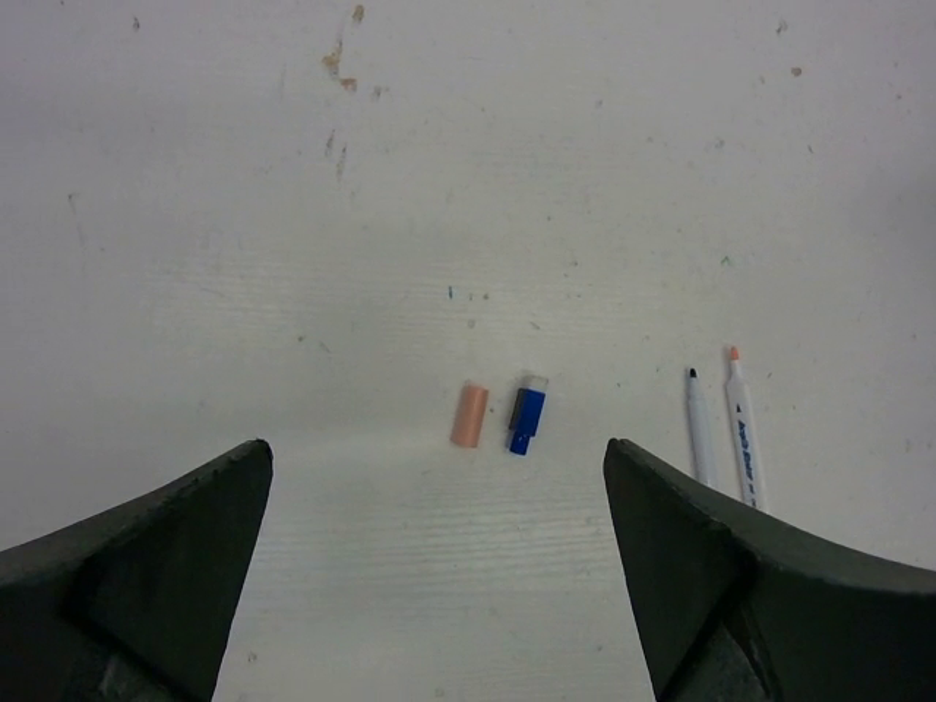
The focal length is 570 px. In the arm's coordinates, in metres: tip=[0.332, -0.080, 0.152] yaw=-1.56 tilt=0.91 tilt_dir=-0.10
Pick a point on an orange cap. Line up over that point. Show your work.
Orange cap: at (468, 414)
Going straight down, the gripper lands at: (417, 421)
Error right in the picture ~ 0.026 m
Error up in the picture ~ 0.004 m
Picture right, in the arm's axes = (cos(yaw), sin(yaw)) = (cos(-1.56), sin(-1.56)) = (0.011, -1.000)
Picture up, in the arm's axes = (-sin(yaw), cos(yaw)) = (1.000, 0.011)
Move = error right * picture right + error up * picture up = 0.026 * (0.011, -1.000) + 0.004 * (1.000, 0.011) = (0.004, -0.026) m
Target = tip + move = (0.332, -0.080) + (0.004, -0.026) = (0.336, -0.106) m
Distance to move = sqrt(0.004**2 + (-0.026)**2) = 0.026 m
Lined up before moving (within 0.02 m)? 0.026 >= 0.02, so no
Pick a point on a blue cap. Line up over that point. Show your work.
Blue cap: at (527, 417)
Going straight down, the gripper lands at: (417, 421)
Error right in the picture ~ 0.054 m
Error up in the picture ~ 0.002 m
Picture right, in the arm's axes = (cos(yaw), sin(yaw)) = (cos(-1.56), sin(-1.56)) = (0.011, -1.000)
Picture up, in the arm's axes = (-sin(yaw), cos(yaw)) = (1.000, 0.011)
Move = error right * picture right + error up * picture up = 0.054 * (0.011, -1.000) + 0.002 * (1.000, 0.011) = (0.003, -0.054) m
Target = tip + move = (0.332, -0.080) + (0.003, -0.054) = (0.335, -0.134) m
Distance to move = sqrt(0.003**2 + (-0.054)**2) = 0.054 m
Lined up before moving (within 0.02 m)? 0.054 >= 0.02, so no
